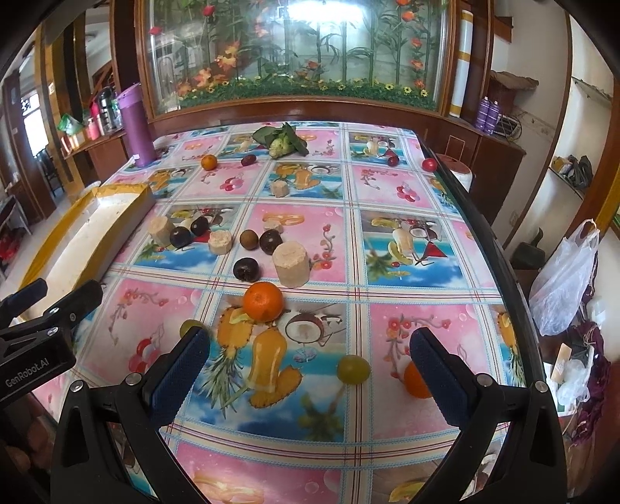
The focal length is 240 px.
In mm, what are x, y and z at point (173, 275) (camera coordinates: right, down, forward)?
(-153, 18, 238)

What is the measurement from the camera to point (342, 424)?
14.2 cm

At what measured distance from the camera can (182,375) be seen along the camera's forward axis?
75 mm

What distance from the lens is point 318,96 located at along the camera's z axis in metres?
1.06

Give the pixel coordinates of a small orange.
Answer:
(417, 382)

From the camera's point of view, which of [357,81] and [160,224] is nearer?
[160,224]

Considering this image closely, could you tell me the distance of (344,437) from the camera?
135 mm

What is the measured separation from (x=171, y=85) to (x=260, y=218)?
1471 millimetres

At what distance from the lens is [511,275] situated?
22.7 centimetres

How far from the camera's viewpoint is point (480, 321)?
0.642ft

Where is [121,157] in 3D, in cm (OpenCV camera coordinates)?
(-124.5, -67.3, 111.2)

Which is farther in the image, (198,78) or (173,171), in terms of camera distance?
(198,78)

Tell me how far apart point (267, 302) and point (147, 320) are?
0.13 meters

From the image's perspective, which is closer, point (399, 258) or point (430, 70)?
point (399, 258)

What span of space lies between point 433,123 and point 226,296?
4.585 feet

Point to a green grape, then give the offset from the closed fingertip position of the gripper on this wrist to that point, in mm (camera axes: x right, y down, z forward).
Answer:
(353, 369), offset (32, 44, 29)

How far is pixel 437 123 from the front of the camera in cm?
105.1

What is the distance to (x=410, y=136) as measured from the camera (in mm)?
489

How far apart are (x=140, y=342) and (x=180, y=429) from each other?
96 millimetres
